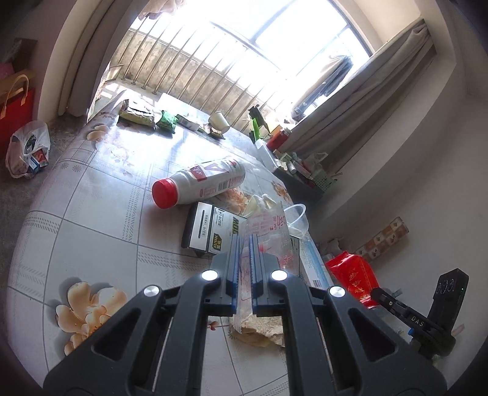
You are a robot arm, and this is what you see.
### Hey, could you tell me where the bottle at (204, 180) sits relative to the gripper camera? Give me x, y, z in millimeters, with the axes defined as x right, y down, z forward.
(-61, -20, 274)

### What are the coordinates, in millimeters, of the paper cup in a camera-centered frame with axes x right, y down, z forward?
(-117, -312, 744)

